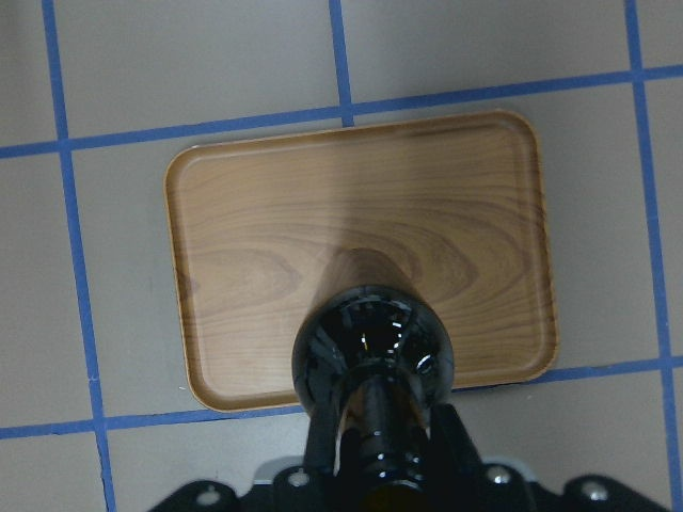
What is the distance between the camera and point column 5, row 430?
16.9 inches

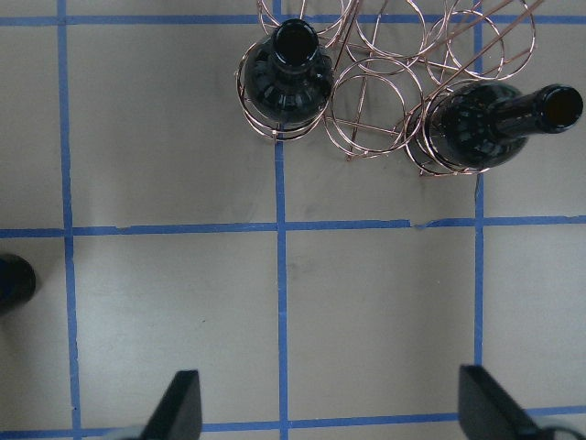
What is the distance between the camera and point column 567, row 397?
20.7 inches

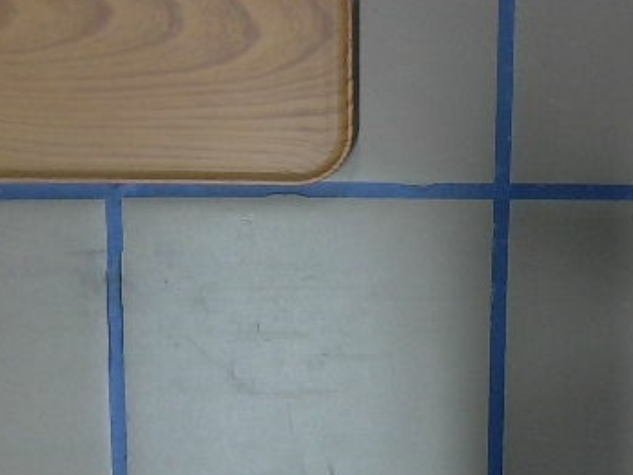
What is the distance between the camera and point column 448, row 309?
20.6 inches

